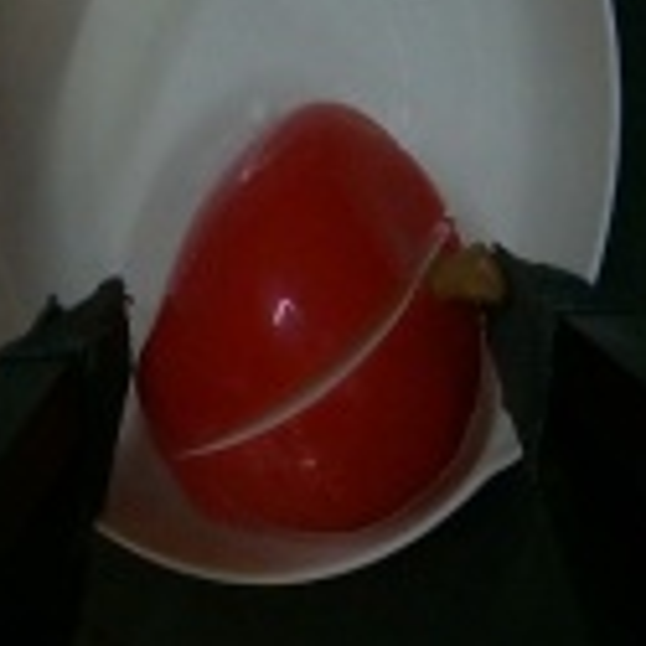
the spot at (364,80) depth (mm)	151
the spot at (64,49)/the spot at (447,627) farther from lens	spot at (447,627)
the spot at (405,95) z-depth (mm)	151
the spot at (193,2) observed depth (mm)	147
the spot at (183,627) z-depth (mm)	164
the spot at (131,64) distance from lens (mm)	148
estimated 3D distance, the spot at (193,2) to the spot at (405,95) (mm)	42
